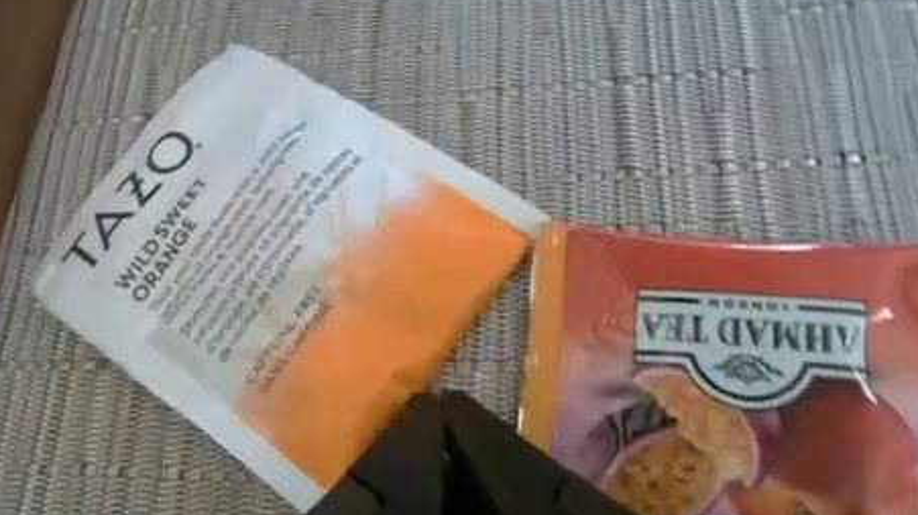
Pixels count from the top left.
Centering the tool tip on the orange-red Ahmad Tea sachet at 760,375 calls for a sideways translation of 0.050 metres right.
